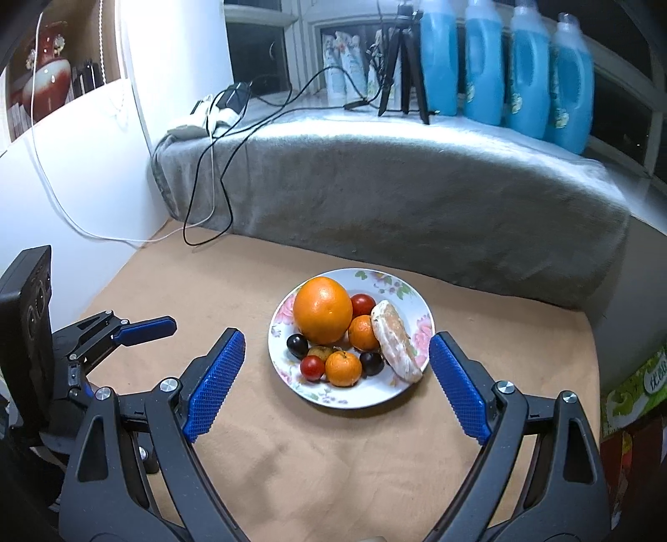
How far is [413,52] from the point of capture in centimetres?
26.8

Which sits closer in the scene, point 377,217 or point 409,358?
point 409,358

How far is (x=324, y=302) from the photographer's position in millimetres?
253

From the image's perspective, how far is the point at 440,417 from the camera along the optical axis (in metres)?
0.200

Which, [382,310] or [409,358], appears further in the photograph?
[382,310]

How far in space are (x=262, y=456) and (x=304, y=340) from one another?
130 millimetres

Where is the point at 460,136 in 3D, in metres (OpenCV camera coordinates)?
(0.137, -0.138, 0.233)

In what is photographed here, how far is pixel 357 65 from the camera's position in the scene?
1.950 ft

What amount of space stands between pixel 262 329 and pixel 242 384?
0.078 metres

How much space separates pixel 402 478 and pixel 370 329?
15.3 centimetres

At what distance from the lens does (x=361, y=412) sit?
0.714 ft

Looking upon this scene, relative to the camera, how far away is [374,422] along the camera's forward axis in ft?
0.682

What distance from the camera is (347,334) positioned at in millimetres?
285

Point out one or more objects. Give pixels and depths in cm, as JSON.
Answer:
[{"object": "peeled segment", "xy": [394, 335], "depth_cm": 21.3}, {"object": "plate", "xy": [287, 380], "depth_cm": 22.4}, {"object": "orange", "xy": [322, 309], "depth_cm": 24.9}]

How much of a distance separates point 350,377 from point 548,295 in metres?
0.287

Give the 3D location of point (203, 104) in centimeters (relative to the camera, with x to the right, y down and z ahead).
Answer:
(-24.4, -29.4, 36.4)

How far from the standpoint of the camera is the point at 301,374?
0.780ft

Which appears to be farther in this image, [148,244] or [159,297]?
[148,244]
